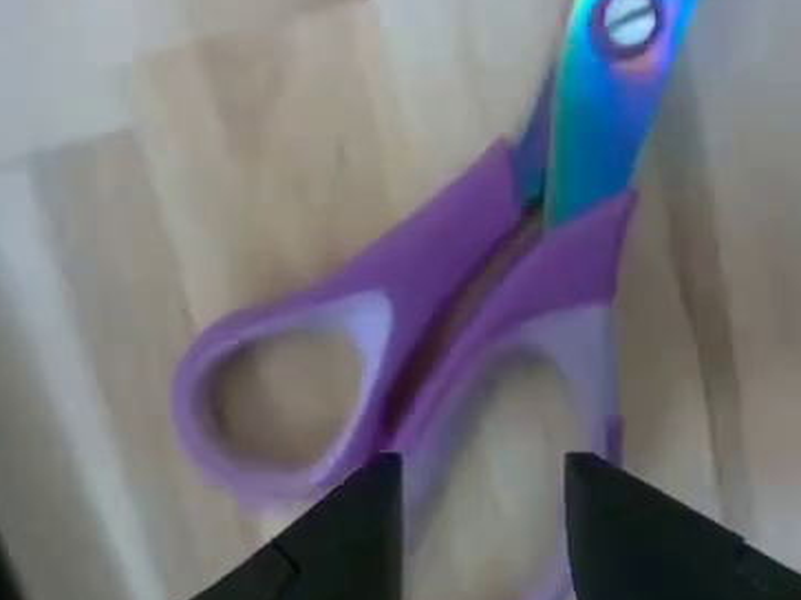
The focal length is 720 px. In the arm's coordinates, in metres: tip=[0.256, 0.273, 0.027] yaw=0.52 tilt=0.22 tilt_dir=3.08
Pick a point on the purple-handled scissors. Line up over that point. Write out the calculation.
Purple-handled scissors: at (438, 376)
Spot straight below the gripper: (503, 419)
Gap right in the image ≈ -0.011 m
Gap up in the image ≈ 0.011 m
Image right, in the arm's axes = (cos(yaw), sin(yaw)) = (cos(0.52), sin(0.52)) = (0.868, 0.497)
Image up, in the arm's axes = (-sin(yaw), cos(yaw)) = (-0.497, 0.868)
Move = gap right · image right + gap up · image up = -0.011 · (0.868, 0.497) + 0.011 · (-0.497, 0.868) = (-0.015, 0.004) m
Target = tip + move = (0.256, 0.273) + (-0.015, 0.004) = (0.241, 0.277) m
Distance to move = √((-0.015)² + 0.004²) = 0.016 m
Lined up already (within 0.02 m)? 0.016 < 0.02, so yes
